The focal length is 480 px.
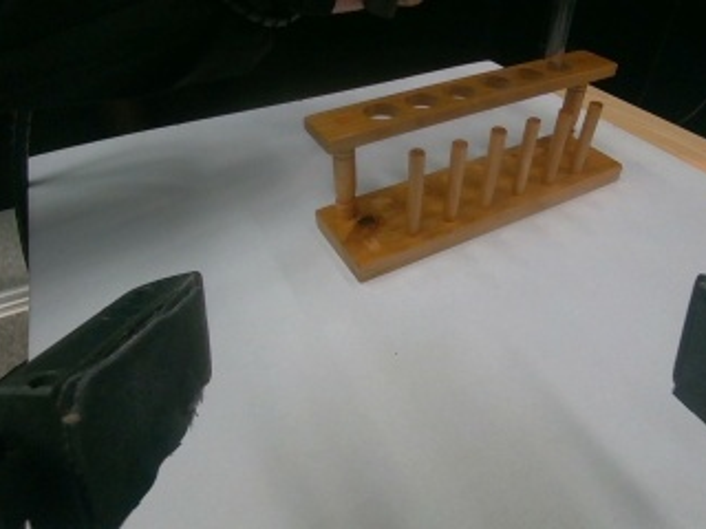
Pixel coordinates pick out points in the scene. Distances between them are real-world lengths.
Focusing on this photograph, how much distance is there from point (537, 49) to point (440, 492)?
1522 millimetres

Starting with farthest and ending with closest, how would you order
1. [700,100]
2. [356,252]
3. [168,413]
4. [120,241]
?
[700,100] → [120,241] → [356,252] → [168,413]

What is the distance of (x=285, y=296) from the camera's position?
0.984ft

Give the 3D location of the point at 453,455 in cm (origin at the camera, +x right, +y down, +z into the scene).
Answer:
(4.6, 8.8, 21.7)

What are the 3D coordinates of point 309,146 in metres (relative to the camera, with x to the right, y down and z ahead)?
(-0.038, -0.107, 0.439)

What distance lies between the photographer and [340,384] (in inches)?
9.82

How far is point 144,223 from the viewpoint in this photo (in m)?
0.36

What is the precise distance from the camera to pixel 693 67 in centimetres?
125.2

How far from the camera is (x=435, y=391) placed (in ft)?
0.80

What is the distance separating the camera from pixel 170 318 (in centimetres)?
7.7

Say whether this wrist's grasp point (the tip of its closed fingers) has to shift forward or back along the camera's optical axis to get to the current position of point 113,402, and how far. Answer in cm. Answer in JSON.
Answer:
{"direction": "back", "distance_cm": 4.6}

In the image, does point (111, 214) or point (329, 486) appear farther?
point (111, 214)

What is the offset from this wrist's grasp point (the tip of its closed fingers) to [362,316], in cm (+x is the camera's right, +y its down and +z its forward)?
(-1.2, 2.4, 17.2)

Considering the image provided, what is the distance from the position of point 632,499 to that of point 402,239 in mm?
187

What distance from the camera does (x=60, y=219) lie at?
0.38 m

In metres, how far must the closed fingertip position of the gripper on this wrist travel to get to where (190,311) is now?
0.05

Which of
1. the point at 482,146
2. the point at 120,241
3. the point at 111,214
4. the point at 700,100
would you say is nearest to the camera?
the point at 120,241

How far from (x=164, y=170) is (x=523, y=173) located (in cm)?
29.4

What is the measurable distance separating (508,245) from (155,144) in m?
0.33

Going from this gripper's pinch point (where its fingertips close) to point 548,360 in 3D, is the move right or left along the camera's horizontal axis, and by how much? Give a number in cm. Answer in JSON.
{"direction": "right", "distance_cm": 8.8}

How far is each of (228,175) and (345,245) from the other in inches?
6.01

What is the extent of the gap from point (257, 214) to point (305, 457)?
19.8 centimetres

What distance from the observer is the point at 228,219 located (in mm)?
363

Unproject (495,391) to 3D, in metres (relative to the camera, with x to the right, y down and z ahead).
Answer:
(0.073, 0.065, 0.240)

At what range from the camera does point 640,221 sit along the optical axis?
33.6cm

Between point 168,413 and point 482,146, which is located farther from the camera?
point 482,146

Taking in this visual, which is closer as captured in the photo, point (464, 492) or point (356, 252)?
point (464, 492)
